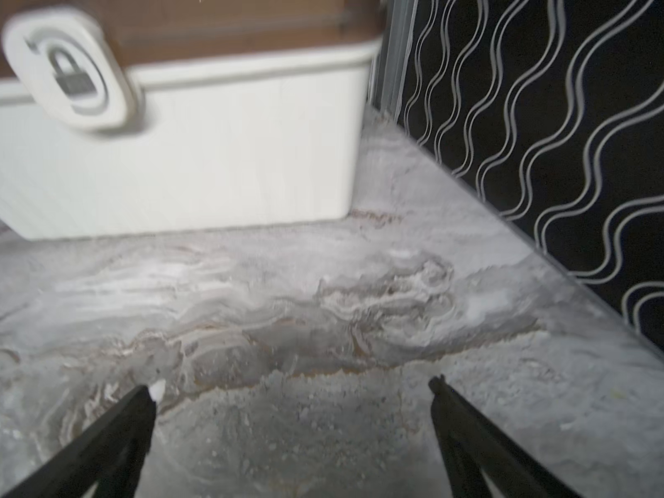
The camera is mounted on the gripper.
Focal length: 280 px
Aligning the fingers with the brown lid at 196,32, as seen in the wrist camera, takes a vertical move of 4.5 inches up.
For the fingers to line up with the brown lid at 196,32, the hand should shift 2.0 inches left.
The camera sees the brown lid at 196,32 at a depth of 5.6 inches.
